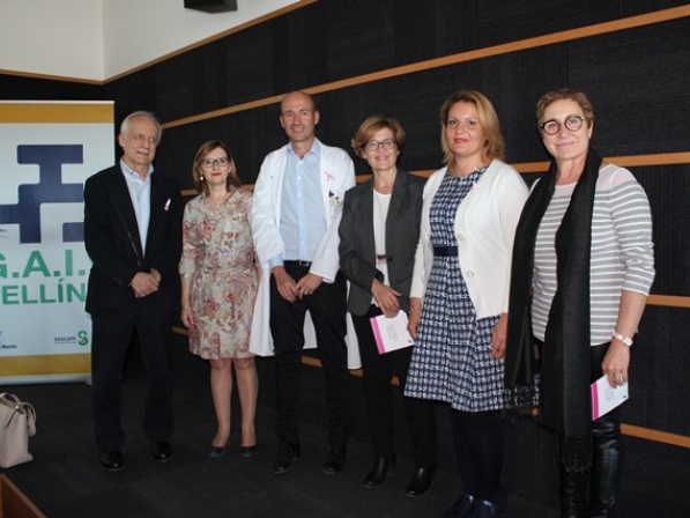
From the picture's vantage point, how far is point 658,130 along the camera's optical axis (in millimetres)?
2153

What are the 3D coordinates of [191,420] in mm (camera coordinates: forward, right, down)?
(3637, -917, 962)

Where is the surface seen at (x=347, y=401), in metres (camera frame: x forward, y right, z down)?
(2.87, 0.01, 0.67)

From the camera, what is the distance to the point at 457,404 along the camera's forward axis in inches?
84.1

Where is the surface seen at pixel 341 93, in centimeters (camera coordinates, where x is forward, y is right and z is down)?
(328, -2, -90)

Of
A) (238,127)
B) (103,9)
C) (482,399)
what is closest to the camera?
(482,399)

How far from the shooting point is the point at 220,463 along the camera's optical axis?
2.98 m

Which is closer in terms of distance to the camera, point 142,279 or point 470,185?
point 470,185

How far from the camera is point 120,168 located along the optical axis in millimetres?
2970

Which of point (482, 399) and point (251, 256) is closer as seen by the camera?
point (482, 399)

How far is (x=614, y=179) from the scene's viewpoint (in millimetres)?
1831

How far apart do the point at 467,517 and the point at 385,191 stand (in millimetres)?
1307

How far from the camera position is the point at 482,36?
2.64 m

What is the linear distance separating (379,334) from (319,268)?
458mm

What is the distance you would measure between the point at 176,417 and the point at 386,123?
226 centimetres

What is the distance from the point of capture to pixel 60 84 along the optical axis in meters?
5.08

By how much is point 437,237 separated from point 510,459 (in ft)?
3.55

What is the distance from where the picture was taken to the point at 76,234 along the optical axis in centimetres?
447

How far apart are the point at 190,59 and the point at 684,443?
380 cm

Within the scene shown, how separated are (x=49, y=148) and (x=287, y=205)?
8.14 feet

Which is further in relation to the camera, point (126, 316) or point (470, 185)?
point (126, 316)

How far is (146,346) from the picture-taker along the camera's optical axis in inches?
118

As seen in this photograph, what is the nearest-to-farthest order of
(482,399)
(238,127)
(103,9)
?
(482,399) < (238,127) < (103,9)
